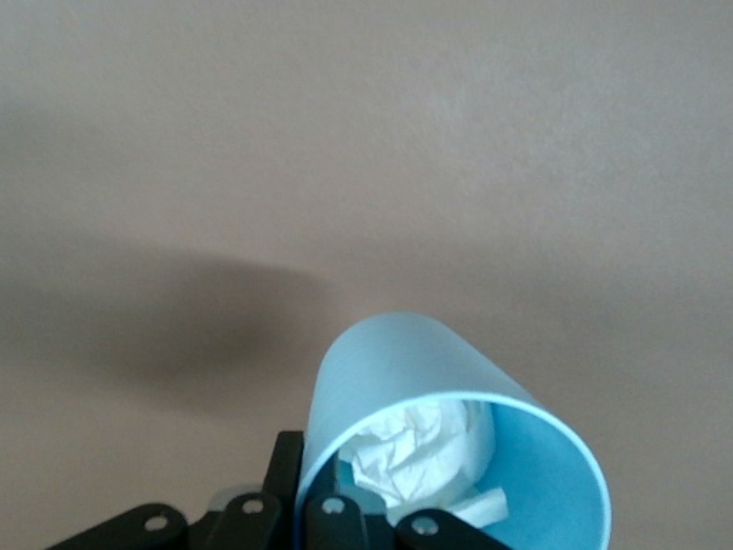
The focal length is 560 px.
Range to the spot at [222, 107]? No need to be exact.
It's 243 millimeters away.
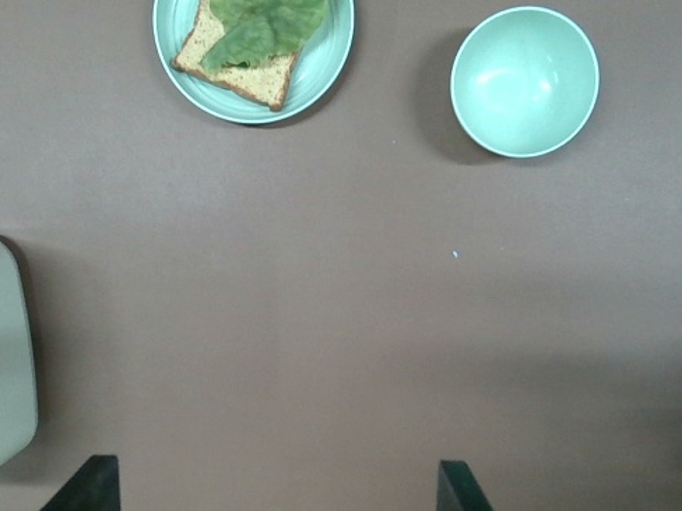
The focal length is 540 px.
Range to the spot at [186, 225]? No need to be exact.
It's 577 millimeters away.
